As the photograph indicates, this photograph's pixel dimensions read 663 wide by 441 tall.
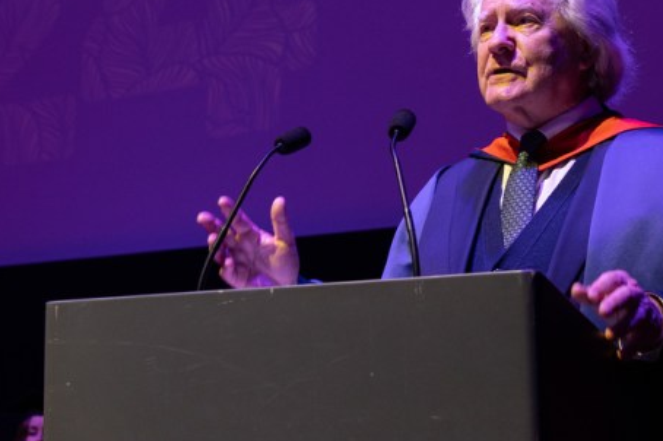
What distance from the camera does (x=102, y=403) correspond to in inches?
60.5

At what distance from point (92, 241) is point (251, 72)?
0.75 m

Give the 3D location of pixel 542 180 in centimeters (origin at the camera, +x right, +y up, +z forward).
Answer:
(31, 6, 223)

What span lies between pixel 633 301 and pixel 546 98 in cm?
81

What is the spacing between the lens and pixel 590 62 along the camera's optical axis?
7.60 ft

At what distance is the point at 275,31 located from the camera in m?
4.31

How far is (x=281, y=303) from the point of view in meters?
1.46

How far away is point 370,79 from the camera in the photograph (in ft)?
13.5

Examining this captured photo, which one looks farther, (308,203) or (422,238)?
(308,203)

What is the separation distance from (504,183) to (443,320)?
2.96ft

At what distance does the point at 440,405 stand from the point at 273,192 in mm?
2924

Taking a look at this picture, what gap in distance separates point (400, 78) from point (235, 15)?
0.61m

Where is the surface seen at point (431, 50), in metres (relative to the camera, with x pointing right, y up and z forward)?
(0.27, 0.46, 4.04)

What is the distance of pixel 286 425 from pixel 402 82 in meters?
2.72

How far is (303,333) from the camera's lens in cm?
144

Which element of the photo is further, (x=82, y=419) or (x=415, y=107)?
(x=415, y=107)

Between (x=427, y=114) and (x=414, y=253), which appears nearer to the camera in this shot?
(x=414, y=253)

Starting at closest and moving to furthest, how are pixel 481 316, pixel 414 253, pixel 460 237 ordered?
pixel 481 316
pixel 414 253
pixel 460 237

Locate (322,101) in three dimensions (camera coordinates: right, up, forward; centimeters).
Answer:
(-3, 34, 420)

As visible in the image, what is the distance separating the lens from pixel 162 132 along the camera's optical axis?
176 inches

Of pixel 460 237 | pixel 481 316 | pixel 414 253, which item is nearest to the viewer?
pixel 481 316

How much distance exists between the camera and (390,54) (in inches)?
162

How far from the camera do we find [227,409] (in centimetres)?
146
